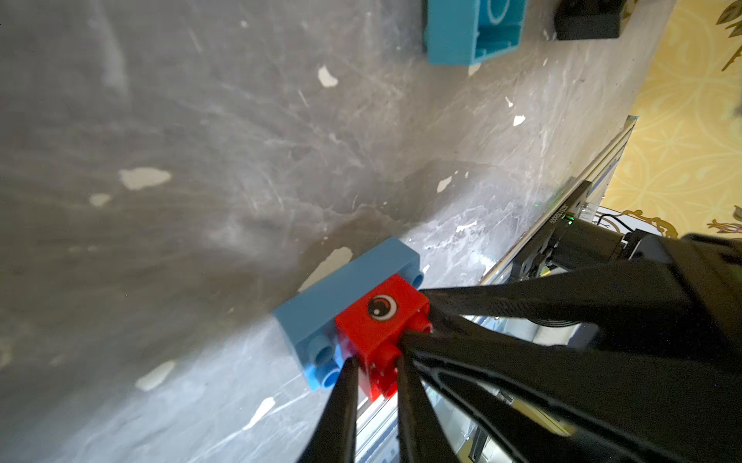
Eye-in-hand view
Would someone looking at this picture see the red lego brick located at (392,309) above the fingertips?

Yes.

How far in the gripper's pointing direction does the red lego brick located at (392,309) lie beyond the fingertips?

Around 1.4 centimeters to go.

